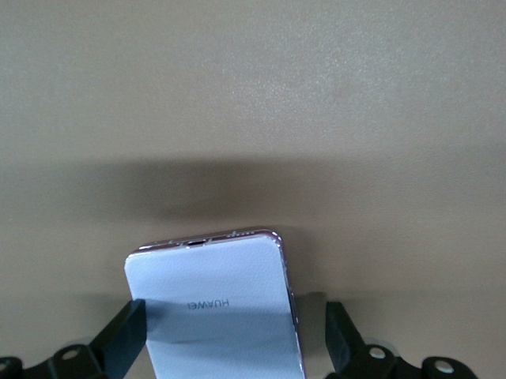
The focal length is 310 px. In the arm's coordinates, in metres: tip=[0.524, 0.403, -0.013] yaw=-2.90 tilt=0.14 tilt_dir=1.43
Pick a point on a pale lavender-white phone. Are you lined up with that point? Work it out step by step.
Pale lavender-white phone: pixel (215, 291)
Going straight down, the gripper lands at: (236, 308)
Offset right in the picture ≈ -0.007 m
Offset up in the picture ≈ 0.023 m
Picture right, in the arm's axes = (cos(yaw), sin(yaw)) = (cos(-2.90), sin(-2.90)) = (-0.971, -0.239)
Picture up, in the arm's axes = (-sin(yaw), cos(yaw)) = (0.239, -0.971)
Move = offset right * picture right + offset up * picture up = -0.007 * (-0.971, -0.239) + 0.023 * (0.239, -0.971) = (0.012, -0.021) m
New position = tip + move = (0.524, 0.403) + (0.012, -0.021) = (0.536, 0.382) m
Distance to move = sqrt(0.012^2 + (-0.021)^2) = 0.024 m
Lined up (within 0.02 m)? 0.024 >= 0.02, so no
